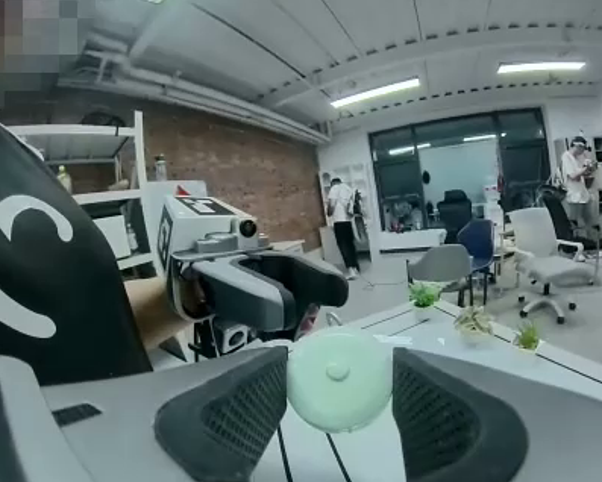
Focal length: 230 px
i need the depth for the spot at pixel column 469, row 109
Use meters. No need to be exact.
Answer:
Around 3.19m.
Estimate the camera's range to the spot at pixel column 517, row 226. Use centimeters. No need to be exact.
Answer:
Around 150cm.
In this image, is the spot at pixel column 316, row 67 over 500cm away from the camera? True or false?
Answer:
False.
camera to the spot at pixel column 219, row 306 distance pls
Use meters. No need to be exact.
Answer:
Around 0.16m.
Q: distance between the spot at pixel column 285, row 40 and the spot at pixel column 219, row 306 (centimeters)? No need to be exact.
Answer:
Around 285cm.
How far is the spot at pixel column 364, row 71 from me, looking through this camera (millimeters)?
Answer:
Around 2365mm.
